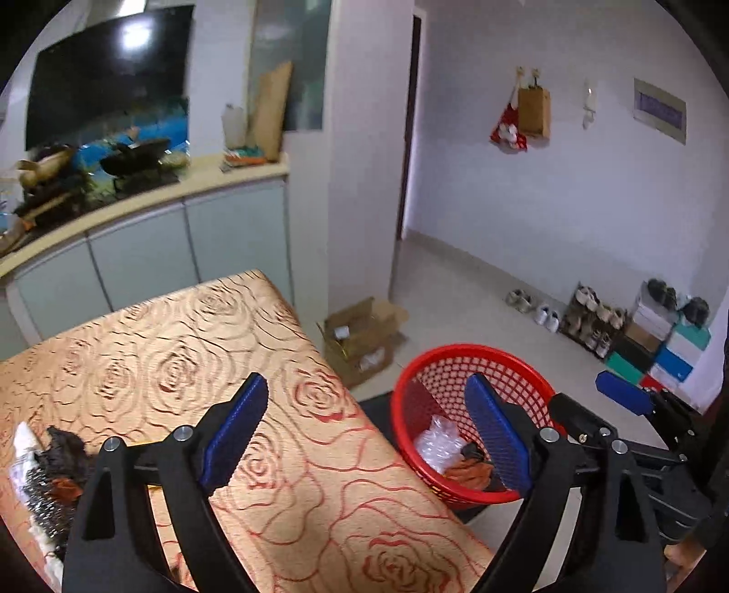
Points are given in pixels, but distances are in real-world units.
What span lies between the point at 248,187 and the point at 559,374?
1632mm

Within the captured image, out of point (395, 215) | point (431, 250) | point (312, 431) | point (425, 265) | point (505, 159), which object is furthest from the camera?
point (431, 250)

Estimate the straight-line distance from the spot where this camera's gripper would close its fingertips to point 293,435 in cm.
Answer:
13.8

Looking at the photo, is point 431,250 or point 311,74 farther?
point 431,250

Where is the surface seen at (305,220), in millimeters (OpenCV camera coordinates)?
(-202, -288, 932)

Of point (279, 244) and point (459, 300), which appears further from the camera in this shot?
point (459, 300)

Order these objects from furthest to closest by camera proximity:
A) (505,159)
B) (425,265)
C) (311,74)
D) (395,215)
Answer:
1. (425,265)
2. (505,159)
3. (395,215)
4. (311,74)

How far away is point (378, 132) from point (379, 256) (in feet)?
1.540

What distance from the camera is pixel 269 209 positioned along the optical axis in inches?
37.61

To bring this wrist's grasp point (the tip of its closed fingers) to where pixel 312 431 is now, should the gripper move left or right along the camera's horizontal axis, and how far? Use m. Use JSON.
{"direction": "left", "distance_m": 0.045}

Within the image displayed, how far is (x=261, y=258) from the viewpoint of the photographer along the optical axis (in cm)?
103.5

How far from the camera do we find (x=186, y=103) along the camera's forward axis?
878mm

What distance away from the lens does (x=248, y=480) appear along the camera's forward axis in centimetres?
18.1

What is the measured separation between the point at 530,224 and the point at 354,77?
148.6 cm

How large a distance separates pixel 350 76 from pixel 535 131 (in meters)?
1.266

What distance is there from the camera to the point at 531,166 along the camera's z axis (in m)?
1.412

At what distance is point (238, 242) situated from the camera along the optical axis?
0.935 m

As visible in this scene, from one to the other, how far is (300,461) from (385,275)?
3.262ft

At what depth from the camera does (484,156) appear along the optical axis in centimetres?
163.6

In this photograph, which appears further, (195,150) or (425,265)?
(425,265)

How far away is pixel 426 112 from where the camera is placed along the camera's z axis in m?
1.813

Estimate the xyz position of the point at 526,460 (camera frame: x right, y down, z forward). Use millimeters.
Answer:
(46, 45, 61)

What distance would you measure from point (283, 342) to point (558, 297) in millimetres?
1889

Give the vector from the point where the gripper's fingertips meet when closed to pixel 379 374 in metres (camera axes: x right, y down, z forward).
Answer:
(0.067, 0.269, 1.043)

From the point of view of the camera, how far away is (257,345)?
1.021 ft

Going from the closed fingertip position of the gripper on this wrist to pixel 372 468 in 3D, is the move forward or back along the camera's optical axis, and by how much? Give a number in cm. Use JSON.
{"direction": "forward", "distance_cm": 7.2}

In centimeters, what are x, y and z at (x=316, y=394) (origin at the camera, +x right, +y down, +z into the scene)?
(-4.7, 8.9, 26.3)
